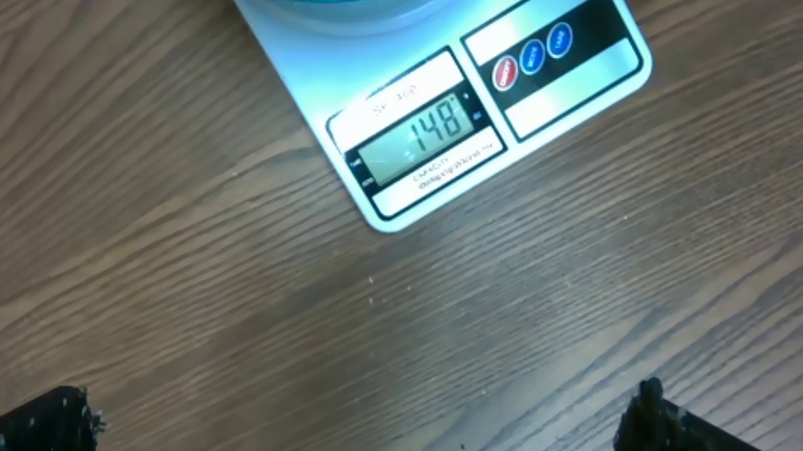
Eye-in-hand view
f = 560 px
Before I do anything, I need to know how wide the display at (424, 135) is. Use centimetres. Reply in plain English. I'd say 2.1cm.
